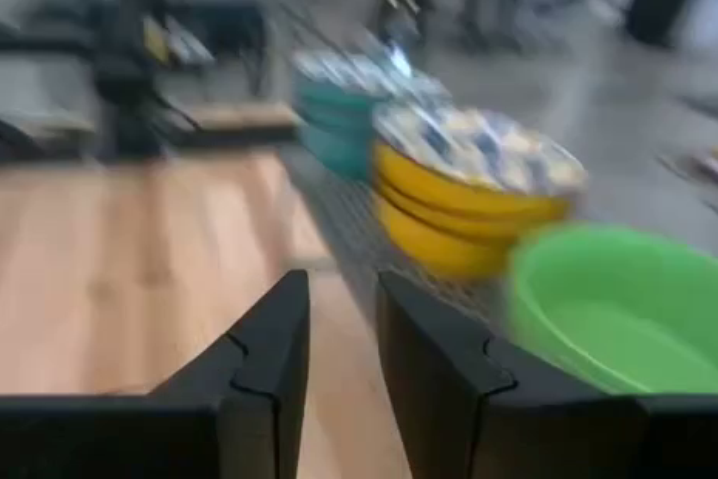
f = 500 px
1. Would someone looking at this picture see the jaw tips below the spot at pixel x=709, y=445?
no
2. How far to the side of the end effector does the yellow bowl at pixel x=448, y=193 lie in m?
0.067 m right
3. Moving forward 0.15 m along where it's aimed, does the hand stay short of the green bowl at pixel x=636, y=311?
no
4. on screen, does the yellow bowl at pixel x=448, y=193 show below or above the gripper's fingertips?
above
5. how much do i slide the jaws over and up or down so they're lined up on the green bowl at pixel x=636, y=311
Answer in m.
0.163 m right; 0.083 m down
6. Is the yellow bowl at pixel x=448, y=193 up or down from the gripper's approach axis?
down
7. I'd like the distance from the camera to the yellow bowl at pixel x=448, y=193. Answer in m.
0.252 m
